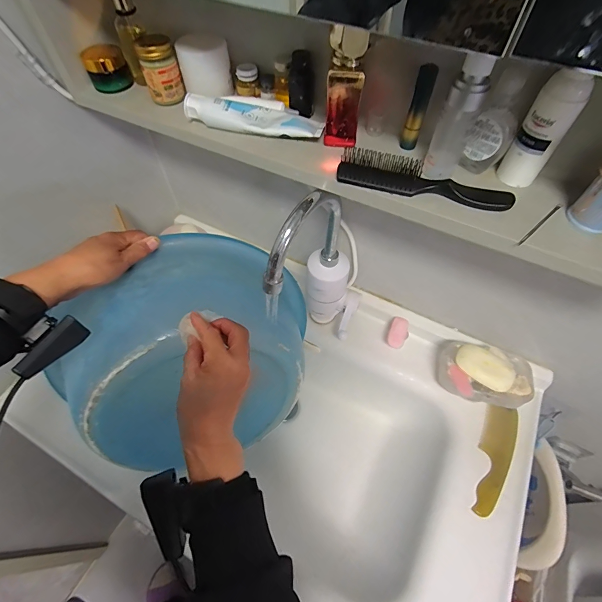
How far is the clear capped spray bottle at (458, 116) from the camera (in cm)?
30.3
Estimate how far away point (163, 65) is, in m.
0.392
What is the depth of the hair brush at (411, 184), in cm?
33.4
